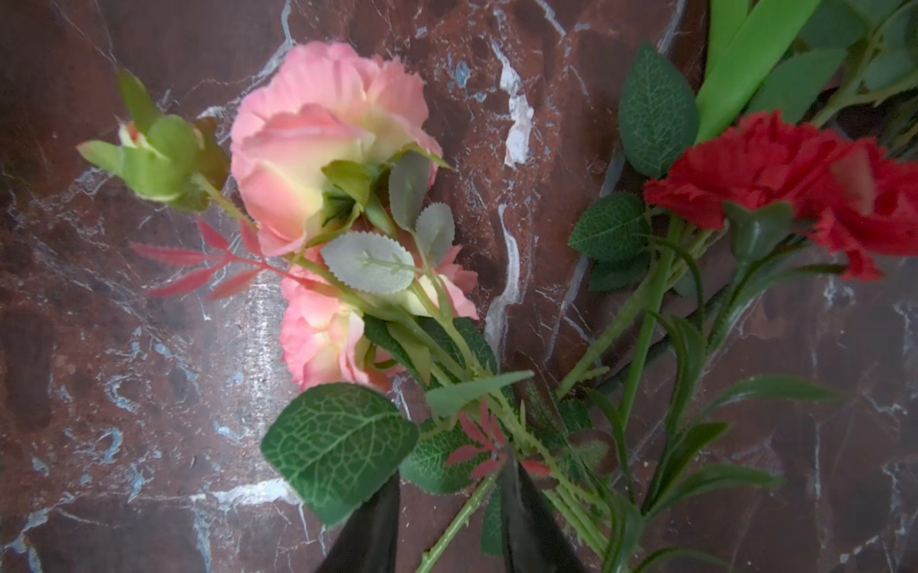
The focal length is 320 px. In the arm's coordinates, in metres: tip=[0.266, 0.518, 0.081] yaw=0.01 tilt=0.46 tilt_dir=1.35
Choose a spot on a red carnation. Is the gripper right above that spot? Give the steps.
Red carnation: pixel (775, 168)
Spot straight below the gripper: (435, 394)
Offset right in the picture ≈ 0.101 m
Offset up in the picture ≈ 0.086 m
Picture right, in the arm's axes = (cos(yaw), sin(yaw)) = (cos(0.01), sin(0.01)) = (1.000, 0.010)
Picture up, in the arm's axes = (-sin(yaw), cos(yaw)) = (-0.010, 1.000)
Move = offset right × picture right + offset up × picture up = 0.101 × (1.000, 0.010) + 0.086 × (-0.010, 1.000) = (0.100, 0.087) m
New position = tip + move = (0.266, 0.518) + (0.100, 0.087) = (0.366, 0.605) m
Distance to move = √(0.100² + 0.087²) = 0.133 m
Lined up (within 0.02 m)? 0.133 ≥ 0.02, so no
